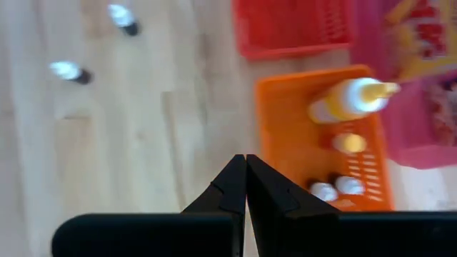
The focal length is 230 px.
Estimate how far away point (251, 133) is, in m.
0.275
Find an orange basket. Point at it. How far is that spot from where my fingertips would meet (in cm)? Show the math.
Where the fingertips would meet: pixel (250, 167), depth ~ 10.9 cm
Orange basket: pixel (325, 143), depth ~ 27.1 cm
Ahead = object depth - fingertip depth = 27.1 - 10.9 = 16.2 cm
Right of the fingertips ~ 10.3 cm
Down from the fingertips ~ -0.1 cm
Straight-line distance = sqrt(ahead**2 + right**2 + down**2) = sqrt(16.2**2 + 10.3**2 + (-0.1)**2) = 19.2 cm
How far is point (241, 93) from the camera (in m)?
0.278
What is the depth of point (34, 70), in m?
0.280
